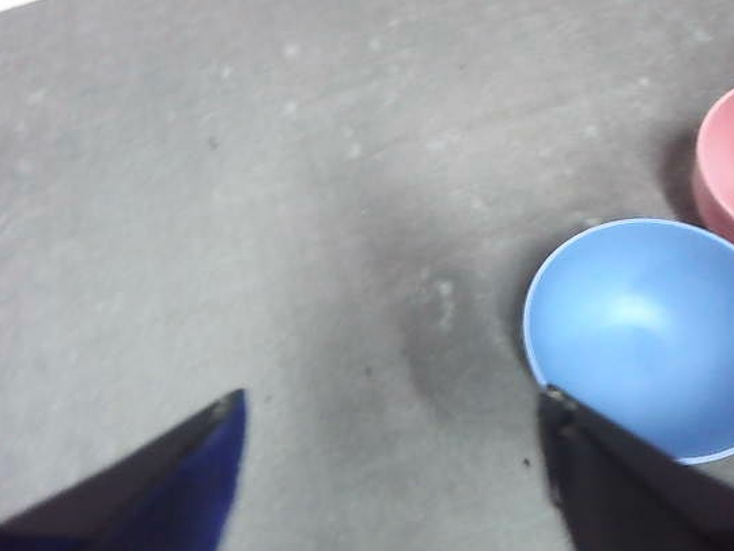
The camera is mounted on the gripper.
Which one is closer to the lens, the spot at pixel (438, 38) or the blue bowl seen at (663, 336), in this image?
the blue bowl seen at (663, 336)

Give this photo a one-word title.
Tableware

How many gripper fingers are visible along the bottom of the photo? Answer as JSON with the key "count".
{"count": 2}

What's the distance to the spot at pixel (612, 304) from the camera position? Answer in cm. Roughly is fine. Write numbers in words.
forty-two centimetres

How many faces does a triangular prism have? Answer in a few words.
It has five faces.

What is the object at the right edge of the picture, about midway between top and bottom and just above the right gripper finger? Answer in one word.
Bowl

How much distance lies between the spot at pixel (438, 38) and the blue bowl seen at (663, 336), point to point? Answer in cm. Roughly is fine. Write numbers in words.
thirty-five centimetres

